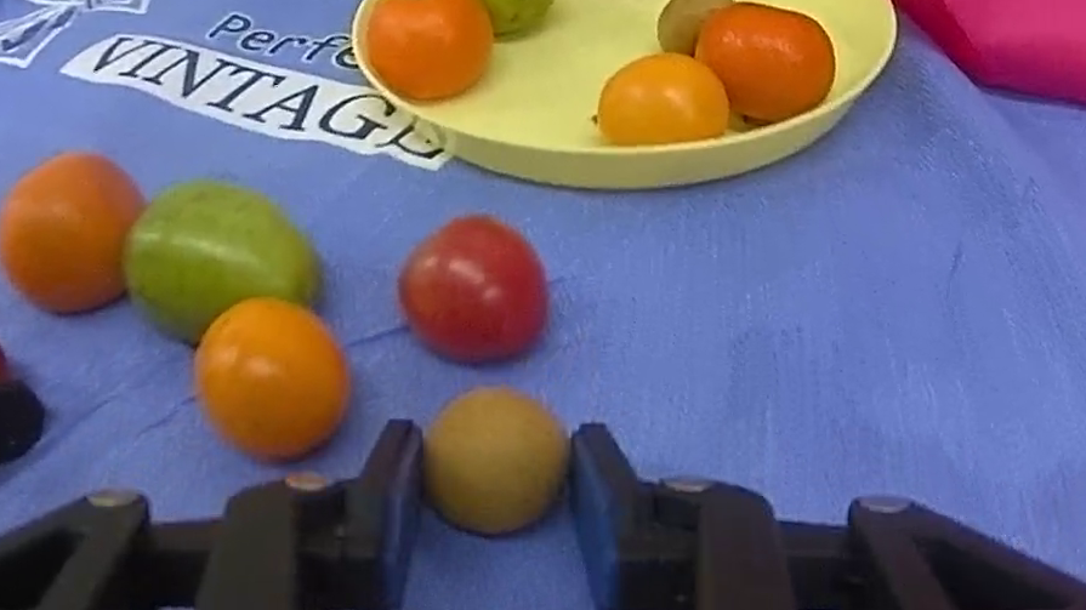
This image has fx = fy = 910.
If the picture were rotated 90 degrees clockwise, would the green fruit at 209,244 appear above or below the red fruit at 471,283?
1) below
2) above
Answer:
2
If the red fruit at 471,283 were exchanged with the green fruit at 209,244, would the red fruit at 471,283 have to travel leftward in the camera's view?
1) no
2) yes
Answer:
2
